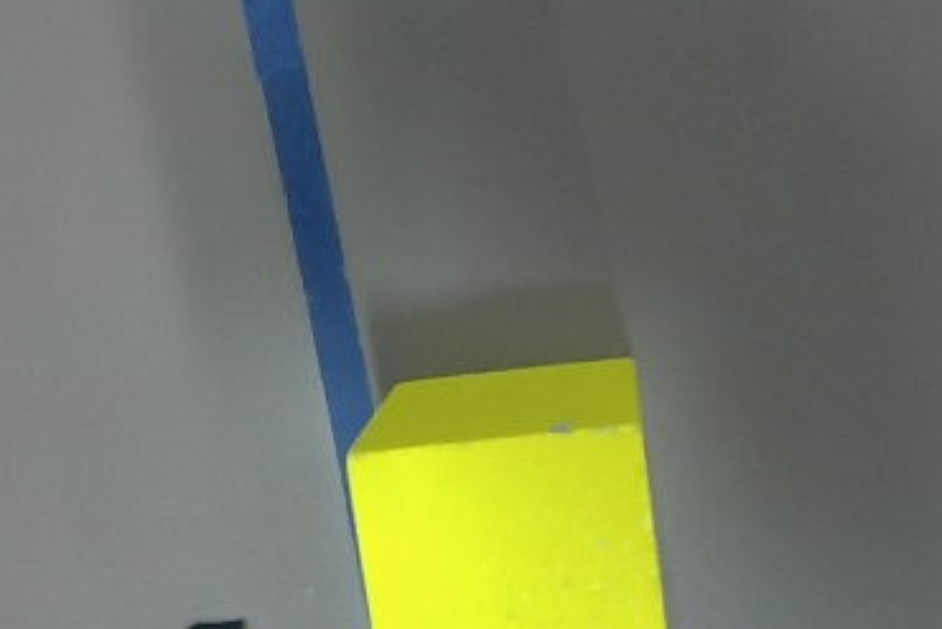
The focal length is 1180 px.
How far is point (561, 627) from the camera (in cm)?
20.1
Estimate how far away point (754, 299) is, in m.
0.242
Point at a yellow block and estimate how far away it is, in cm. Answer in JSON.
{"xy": [502, 513], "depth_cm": 20.0}
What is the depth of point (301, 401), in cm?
25.3
